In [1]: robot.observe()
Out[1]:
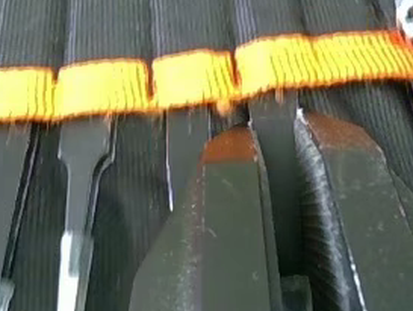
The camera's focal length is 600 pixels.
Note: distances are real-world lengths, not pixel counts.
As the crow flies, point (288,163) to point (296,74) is 1.7 cm.
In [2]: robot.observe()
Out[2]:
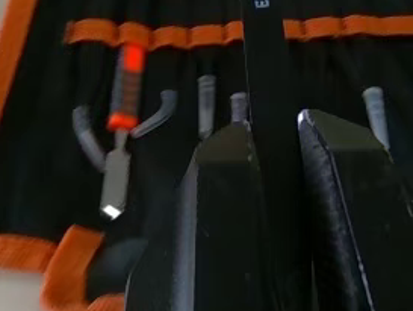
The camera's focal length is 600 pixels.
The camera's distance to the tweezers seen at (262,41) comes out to 11.0 cm.
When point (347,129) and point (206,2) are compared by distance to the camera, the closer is point (347,129).
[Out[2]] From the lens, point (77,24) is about 24.6 cm away.
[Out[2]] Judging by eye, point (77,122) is 22.2 cm from the camera.
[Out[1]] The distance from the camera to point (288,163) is 10.0 cm.
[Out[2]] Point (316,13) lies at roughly 24.9 cm from the camera.
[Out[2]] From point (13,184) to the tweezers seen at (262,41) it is 12.8 cm.
